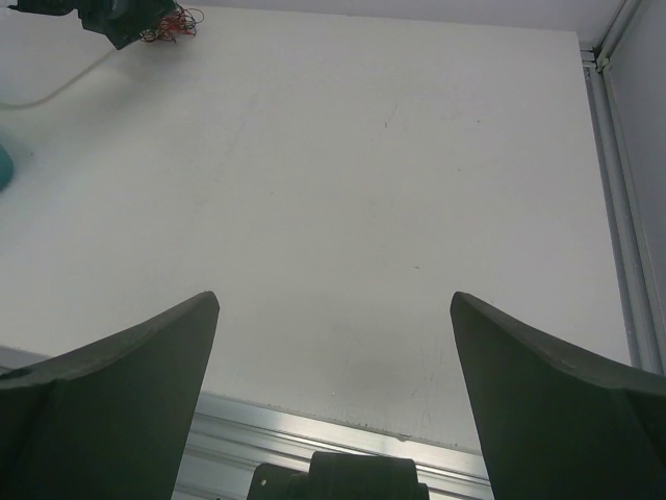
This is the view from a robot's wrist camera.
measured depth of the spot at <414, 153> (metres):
0.560
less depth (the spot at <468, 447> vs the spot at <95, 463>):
spot at <95, 463>
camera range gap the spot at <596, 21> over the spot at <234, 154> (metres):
0.109
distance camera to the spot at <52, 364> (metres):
0.082
